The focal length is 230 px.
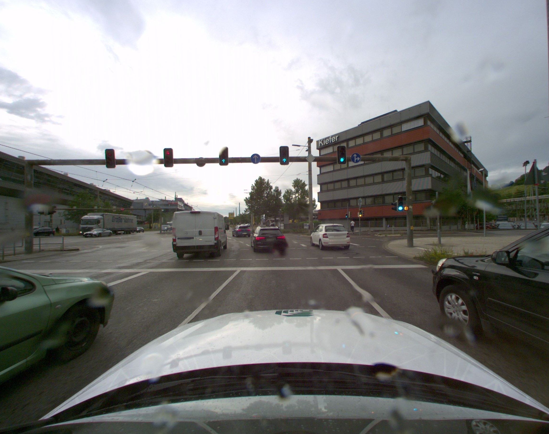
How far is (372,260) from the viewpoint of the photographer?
29.1 ft

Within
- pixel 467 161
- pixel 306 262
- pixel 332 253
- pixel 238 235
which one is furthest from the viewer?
pixel 467 161

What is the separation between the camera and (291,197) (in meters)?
36.2

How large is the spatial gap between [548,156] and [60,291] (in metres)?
9.58

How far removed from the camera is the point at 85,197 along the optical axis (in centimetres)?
5630

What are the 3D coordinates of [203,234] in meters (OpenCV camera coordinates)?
(-3.13, 0.78, 10.51)

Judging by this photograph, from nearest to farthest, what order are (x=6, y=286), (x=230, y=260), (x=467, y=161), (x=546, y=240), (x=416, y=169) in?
(x=546, y=240) → (x=6, y=286) → (x=230, y=260) → (x=416, y=169) → (x=467, y=161)

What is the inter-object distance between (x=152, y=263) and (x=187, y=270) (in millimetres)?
2936

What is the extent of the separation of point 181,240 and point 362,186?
1560 inches

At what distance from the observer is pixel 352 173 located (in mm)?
45063

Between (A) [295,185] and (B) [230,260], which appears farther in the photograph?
(A) [295,185]

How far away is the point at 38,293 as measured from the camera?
97.7 inches

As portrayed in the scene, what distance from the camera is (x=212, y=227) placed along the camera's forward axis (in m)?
10.6

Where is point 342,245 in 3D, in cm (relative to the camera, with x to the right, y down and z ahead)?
(368, 150, 1214)

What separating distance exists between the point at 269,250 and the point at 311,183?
55.9ft

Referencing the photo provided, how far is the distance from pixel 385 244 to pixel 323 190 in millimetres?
37810

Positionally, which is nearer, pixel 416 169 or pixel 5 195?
pixel 416 169

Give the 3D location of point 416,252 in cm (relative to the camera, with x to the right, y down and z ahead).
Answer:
(680, 166, 1049)

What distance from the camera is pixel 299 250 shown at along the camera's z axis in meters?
12.7

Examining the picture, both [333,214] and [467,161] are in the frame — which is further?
[467,161]

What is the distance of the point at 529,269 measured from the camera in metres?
1.95

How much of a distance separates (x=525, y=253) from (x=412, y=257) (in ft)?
25.4

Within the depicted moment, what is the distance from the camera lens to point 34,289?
2507 mm
